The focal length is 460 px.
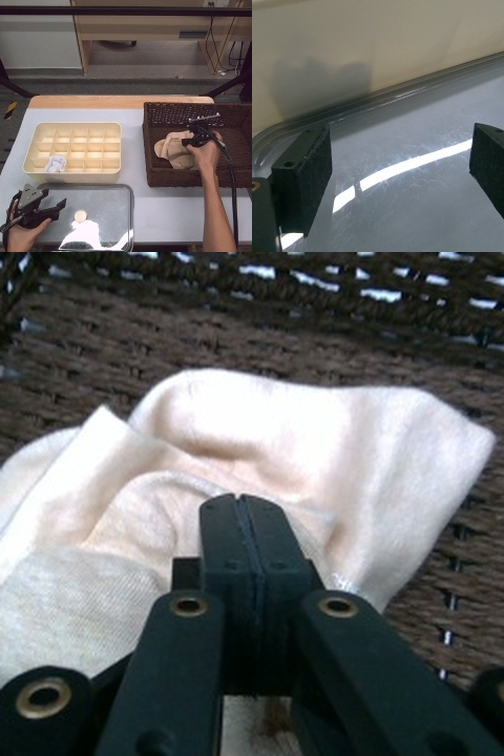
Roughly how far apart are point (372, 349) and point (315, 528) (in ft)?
0.289

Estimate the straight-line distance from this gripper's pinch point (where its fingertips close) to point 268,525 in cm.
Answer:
2.0

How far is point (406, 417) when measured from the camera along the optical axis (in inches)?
5.26

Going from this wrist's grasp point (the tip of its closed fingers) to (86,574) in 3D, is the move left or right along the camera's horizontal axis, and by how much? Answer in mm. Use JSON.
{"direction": "left", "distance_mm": 30}

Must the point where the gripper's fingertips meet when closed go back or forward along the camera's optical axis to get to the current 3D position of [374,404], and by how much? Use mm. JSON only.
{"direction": "forward", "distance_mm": 25}

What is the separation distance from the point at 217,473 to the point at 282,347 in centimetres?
7.0

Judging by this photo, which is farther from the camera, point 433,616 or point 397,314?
point 397,314

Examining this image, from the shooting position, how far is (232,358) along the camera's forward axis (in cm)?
17.7

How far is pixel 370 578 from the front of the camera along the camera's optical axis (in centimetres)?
12.4

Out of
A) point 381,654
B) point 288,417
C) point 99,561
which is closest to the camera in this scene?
point 381,654

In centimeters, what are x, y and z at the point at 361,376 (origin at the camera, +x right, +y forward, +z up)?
(4.0, 17.4, 4.7)

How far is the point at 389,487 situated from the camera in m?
0.128

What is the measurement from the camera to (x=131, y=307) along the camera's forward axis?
0.186 meters

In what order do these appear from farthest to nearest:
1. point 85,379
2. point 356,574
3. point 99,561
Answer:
point 85,379, point 356,574, point 99,561

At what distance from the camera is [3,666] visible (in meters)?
0.087

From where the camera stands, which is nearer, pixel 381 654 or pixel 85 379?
pixel 381 654

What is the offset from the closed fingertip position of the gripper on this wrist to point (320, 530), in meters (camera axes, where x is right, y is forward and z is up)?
(0.023, 0.013, -0.001)

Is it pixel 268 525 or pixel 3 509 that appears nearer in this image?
pixel 268 525

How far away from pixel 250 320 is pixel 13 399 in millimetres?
100

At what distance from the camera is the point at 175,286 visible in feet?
0.621

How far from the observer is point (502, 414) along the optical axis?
168mm

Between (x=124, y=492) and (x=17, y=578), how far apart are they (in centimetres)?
4.1

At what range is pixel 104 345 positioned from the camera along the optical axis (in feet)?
0.589

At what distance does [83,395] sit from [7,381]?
0.033m

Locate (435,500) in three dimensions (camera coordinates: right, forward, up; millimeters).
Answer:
(50, 131, 1)

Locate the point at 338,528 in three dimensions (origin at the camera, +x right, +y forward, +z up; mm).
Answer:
(23, 126, -6)

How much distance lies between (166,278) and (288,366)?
68 millimetres
